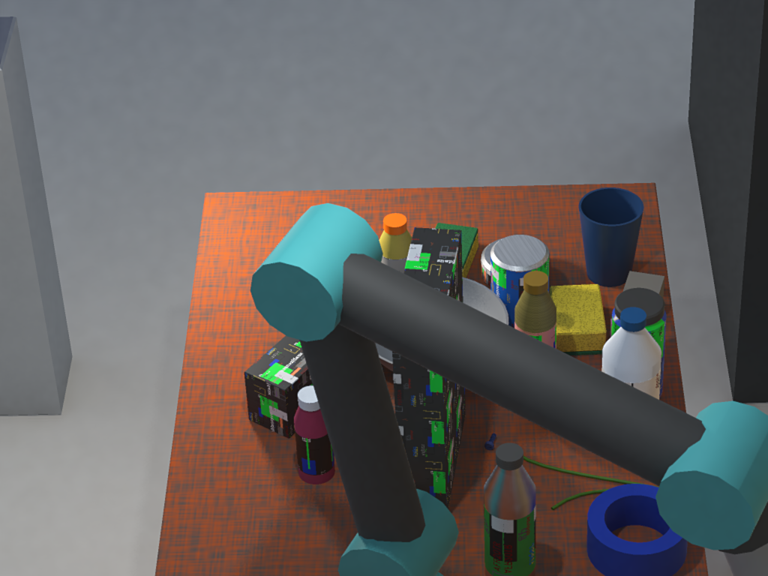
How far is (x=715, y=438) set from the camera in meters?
2.062

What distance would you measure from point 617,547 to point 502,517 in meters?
0.145

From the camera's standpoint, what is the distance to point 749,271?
3.646 m

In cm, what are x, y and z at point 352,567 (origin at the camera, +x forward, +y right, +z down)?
(238.6, -3.3, 29.7)

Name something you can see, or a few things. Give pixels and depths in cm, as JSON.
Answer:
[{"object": "bottle", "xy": [509, 516], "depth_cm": 244.9}]

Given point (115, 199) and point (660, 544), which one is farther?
point (115, 199)

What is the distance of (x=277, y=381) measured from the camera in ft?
8.845

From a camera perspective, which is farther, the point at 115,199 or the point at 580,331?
the point at 115,199

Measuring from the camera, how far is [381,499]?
233.2cm

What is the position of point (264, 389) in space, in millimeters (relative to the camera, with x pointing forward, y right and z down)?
(2707, -144, 123)

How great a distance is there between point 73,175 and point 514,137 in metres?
0.878

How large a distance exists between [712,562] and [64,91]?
6.038 feet

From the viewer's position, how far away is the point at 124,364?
3971mm

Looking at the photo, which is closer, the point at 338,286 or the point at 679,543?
the point at 338,286

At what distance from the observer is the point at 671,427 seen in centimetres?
207.7

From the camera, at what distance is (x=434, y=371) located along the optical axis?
216.8 cm

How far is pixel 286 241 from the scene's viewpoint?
2.196 metres

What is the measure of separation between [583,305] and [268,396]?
43.2cm
